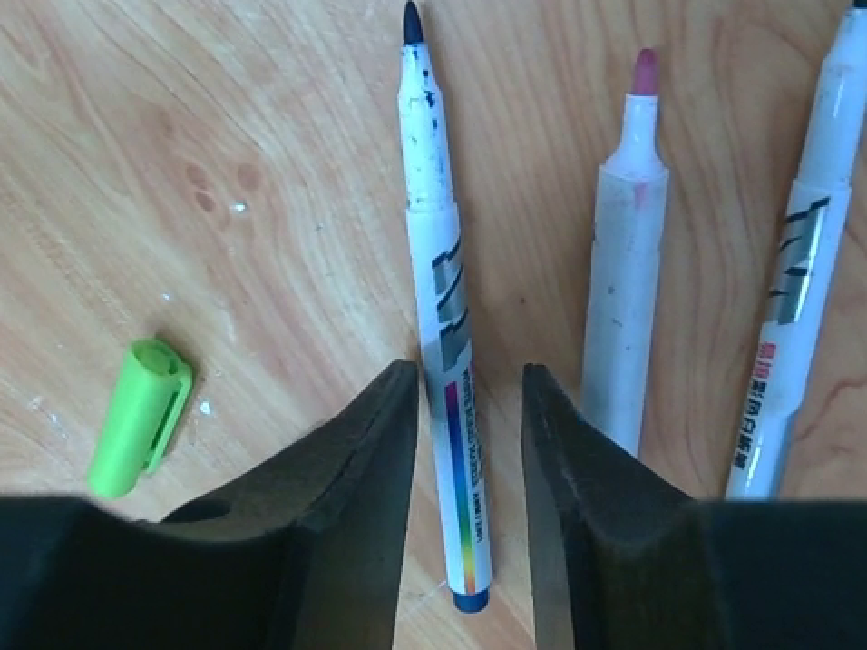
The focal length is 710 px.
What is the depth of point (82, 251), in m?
0.151
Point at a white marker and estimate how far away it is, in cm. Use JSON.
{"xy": [820, 193], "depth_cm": 12.2}
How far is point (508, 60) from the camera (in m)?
0.127
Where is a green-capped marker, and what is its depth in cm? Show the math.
Position in the image: (155, 380)
Edges: (109, 411), (173, 431)
Apparent size = √((173 − 109)² + (431 − 411)²) = 67 px
Real size ≈ 1.4 cm
Depth = focal length × real size ÷ apparent size = 710 × 1.4 ÷ 67 = 14.8 cm
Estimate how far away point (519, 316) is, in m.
0.146
